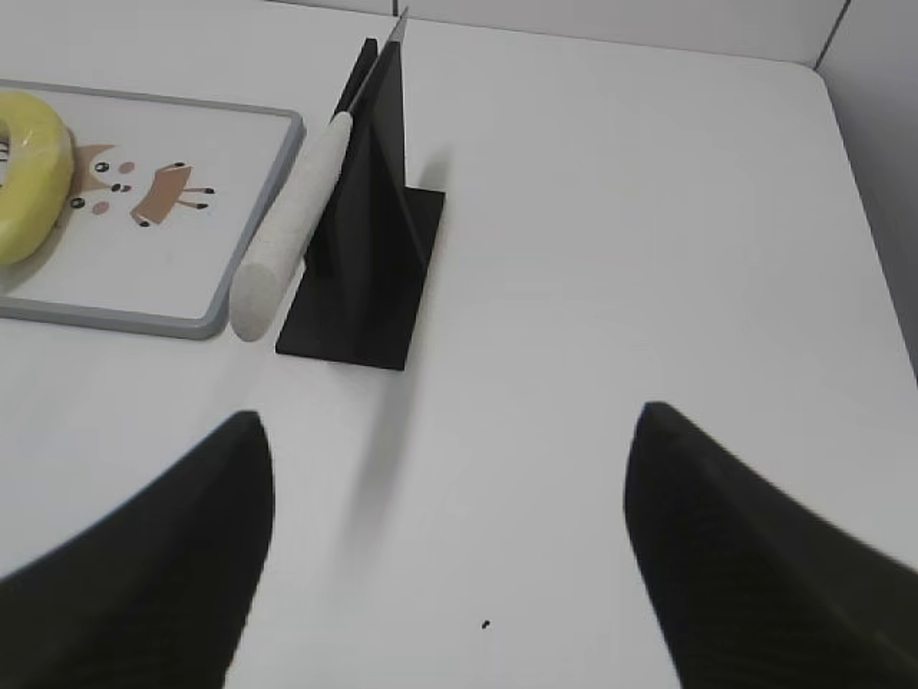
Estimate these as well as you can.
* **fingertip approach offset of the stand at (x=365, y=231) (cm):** 27.8
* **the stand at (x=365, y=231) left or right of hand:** left
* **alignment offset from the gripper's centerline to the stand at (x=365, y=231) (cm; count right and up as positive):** [-4.5, -4.5]
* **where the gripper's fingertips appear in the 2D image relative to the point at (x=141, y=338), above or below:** below
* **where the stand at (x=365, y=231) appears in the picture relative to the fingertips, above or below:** above
